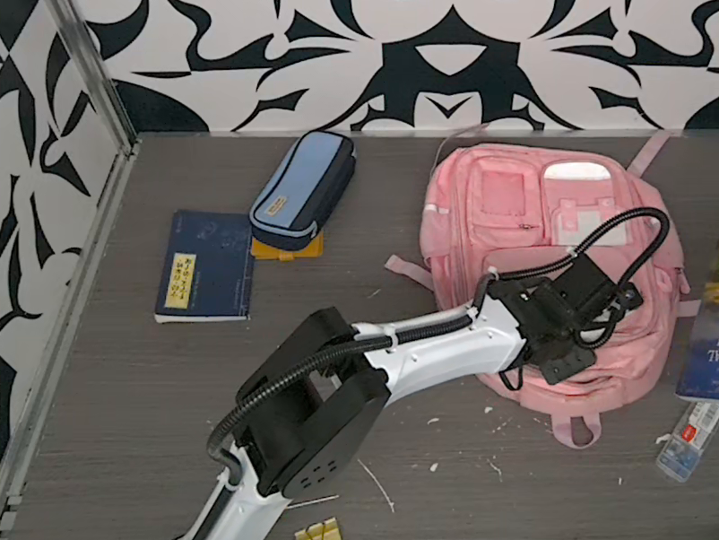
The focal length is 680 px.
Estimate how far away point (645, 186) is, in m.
1.12
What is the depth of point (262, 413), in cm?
53.1
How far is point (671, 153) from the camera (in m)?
1.23
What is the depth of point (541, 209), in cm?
106.2
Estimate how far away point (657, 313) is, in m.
0.93
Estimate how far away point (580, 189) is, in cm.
108.7
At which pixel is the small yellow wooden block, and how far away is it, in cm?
(310, 539), 78.8 cm
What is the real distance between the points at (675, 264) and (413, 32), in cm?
56.0
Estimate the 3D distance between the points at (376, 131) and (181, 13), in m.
0.40
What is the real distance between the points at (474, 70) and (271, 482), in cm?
83.3
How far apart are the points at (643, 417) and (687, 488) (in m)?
0.10
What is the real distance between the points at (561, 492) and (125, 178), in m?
0.90
